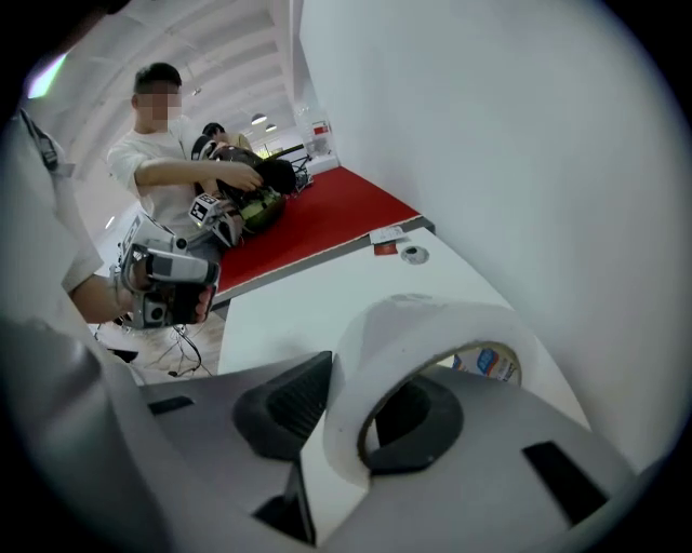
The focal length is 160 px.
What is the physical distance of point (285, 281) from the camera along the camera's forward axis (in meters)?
0.426

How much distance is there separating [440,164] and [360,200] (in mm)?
402

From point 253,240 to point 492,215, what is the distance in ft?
2.704

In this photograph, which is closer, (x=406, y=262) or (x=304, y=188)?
(x=406, y=262)

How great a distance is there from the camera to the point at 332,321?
312 mm

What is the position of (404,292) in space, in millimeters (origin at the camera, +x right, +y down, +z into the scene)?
(117, 40, 321)

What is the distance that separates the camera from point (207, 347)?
134.1 centimetres

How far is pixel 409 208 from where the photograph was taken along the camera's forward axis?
0.551 m

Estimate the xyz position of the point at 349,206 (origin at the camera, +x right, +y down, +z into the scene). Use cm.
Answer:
(0.9, -28.1, 66.5)

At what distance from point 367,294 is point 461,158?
0.364 metres

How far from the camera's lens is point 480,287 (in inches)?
11.13

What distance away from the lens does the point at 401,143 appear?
1.440ft

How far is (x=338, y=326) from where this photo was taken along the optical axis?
11.85 inches

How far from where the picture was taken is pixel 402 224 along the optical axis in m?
0.491

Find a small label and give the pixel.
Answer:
(488,362)

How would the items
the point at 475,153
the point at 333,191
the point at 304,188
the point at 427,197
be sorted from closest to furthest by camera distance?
the point at 475,153, the point at 427,197, the point at 333,191, the point at 304,188

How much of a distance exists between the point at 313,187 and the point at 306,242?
701 millimetres

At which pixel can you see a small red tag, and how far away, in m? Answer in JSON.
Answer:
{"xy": [386, 246], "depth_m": 0.424}

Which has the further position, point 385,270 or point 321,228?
point 321,228
